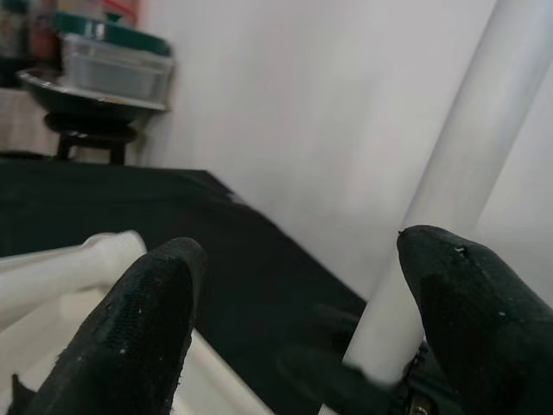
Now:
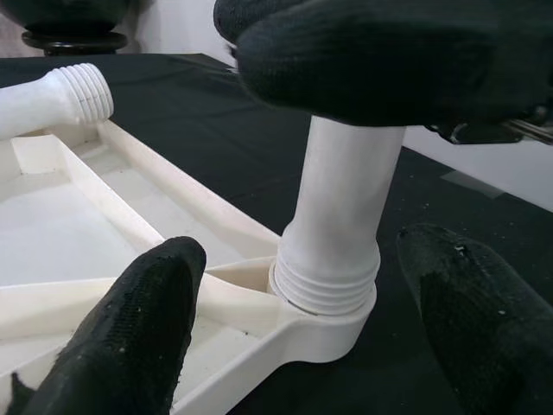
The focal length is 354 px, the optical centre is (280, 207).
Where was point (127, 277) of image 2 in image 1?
on the gripper
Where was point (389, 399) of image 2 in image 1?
out of view
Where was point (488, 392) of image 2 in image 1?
on the gripper
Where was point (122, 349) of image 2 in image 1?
on the gripper
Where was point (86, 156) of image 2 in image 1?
hidden
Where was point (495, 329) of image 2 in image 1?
on the gripper
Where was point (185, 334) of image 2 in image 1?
on the gripper
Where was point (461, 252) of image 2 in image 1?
on the gripper
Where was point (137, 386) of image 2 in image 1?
on the gripper
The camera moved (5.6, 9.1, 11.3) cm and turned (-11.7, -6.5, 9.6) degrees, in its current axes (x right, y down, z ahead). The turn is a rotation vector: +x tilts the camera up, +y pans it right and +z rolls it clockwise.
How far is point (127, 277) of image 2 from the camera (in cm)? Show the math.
Match in image 1: it moves with the camera, so can't triangulate
Depth by eye ~ 7.3 cm
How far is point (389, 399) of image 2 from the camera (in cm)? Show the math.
Match in image 1: out of view, so can't triangulate
Depth by eye ~ 16.1 cm
